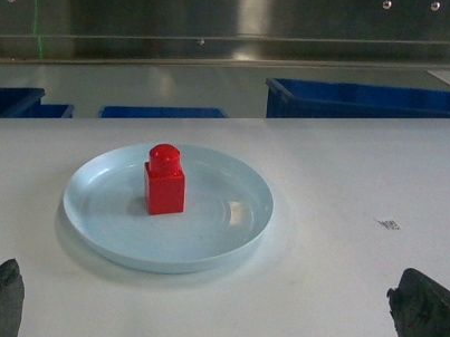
How far into the scene is the pale blue plate, counting from the camera?
39.7 centimeters.
Distance, please: fingertips to the red block.
28.2 centimeters.
Which way must you shift to be aligned with the pale blue plate: left or right?
Right.
